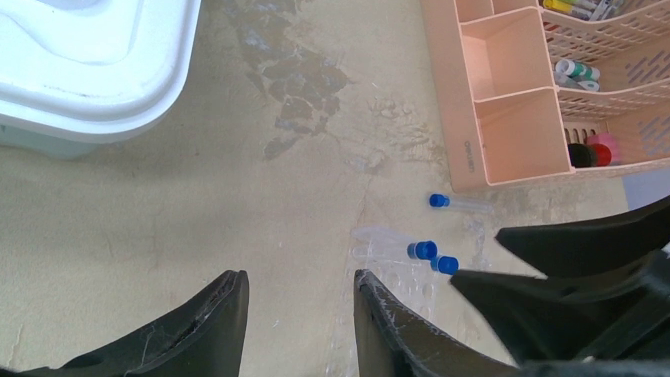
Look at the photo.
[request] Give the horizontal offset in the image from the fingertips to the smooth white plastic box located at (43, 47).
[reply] Left by 7.8 centimetres.
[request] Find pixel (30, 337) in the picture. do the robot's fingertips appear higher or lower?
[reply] Higher.
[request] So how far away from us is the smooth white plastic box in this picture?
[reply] 13.1 centimetres.
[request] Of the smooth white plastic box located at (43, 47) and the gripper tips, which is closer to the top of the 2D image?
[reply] The smooth white plastic box located at (43, 47).
